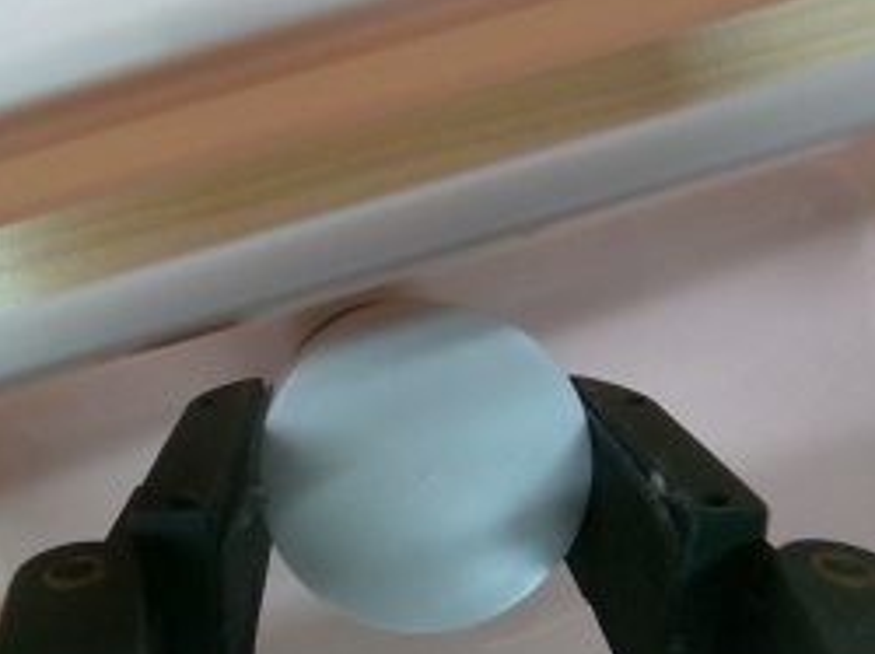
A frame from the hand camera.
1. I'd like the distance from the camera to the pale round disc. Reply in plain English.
Somewhere near 8.5 centimeters.
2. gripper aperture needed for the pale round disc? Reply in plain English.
Best guess: 3.8 centimeters.
